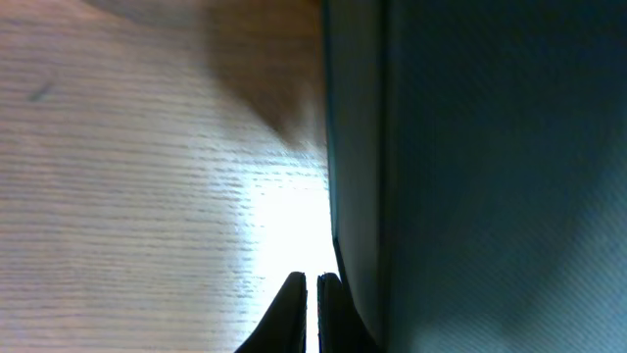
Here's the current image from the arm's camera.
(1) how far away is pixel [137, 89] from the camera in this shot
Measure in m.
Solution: 0.112 meters
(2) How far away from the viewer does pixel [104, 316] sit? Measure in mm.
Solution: 154 millimeters
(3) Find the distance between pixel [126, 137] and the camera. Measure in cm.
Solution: 11.9 centimeters
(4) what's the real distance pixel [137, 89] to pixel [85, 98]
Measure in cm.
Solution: 1.9 centimeters
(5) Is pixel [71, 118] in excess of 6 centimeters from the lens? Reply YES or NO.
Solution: YES
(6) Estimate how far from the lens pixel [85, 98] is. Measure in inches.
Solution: 4.4 inches
